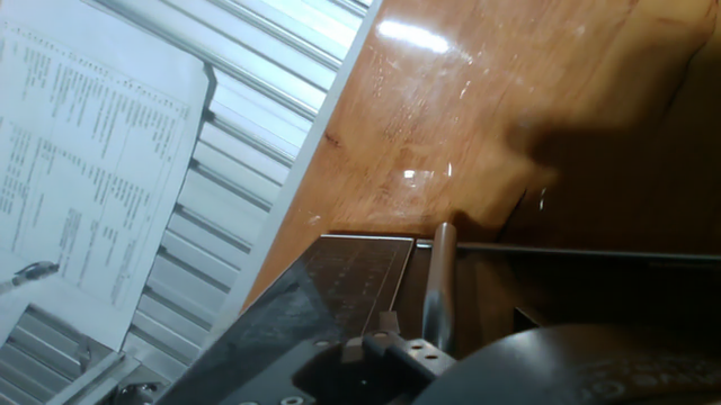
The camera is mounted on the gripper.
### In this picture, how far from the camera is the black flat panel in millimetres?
About 277 mm.

